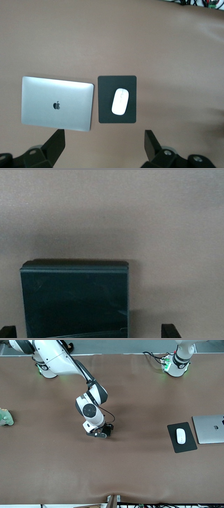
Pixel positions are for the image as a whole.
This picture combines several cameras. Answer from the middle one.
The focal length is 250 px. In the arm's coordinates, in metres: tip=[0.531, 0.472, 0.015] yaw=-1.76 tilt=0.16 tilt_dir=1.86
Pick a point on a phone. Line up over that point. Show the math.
Phone: pixel (75, 318)
Going straight down, the gripper lands at: (89, 327)
Offset right in the image ≈ -0.010 m
Offset up in the image ≈ 0.007 m
Image right, in the arm's axes = (cos(yaw), sin(yaw)) = (cos(-1.76), sin(-1.76)) = (-0.188, -0.982)
Image up, in the arm's axes = (-sin(yaw), cos(yaw)) = (0.982, -0.188)
Move = offset right × image right + offset up × image up = -0.010 × (-0.188, -0.982) + 0.007 × (0.982, -0.188) = (0.009, 0.009) m
New position = tip + move = (0.531, 0.472) + (0.009, 0.009) = (0.540, 0.481) m
Length of the move = √(0.009² + 0.009²) = 0.013 m
Lined up to begin with (within 0.02 m)? 0.013 < 0.02, so yes
